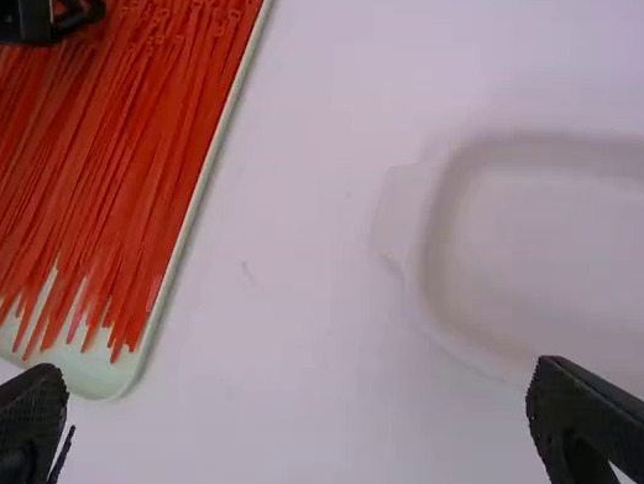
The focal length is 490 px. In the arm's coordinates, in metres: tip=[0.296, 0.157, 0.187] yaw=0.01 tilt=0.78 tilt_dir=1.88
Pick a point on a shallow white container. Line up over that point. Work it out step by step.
Shallow white container: pixel (554, 255)
Going straight down, the gripper lands at: (400, 363)
Error right in the image ≈ 0.096 m
Error up in the image ≈ 0.061 m
Image right, in the arm's axes = (cos(yaw), sin(yaw)) = (cos(0.01), sin(0.01)) = (1.000, 0.010)
Image up, in the arm's axes = (-sin(yaw), cos(yaw)) = (-0.010, 1.000)
Move = error right · image right + error up · image up = 0.096 · (1.000, 0.010) + 0.061 · (-0.010, 1.000) = (0.095, 0.062) m
Target = tip + move = (0.296, 0.157) + (0.095, 0.062) = (0.391, 0.219) m
Length of the move = √(0.095² + 0.062²) = 0.113 m
Lined up before the move (within 0.02 m)? 0.113 ≥ 0.02, so no
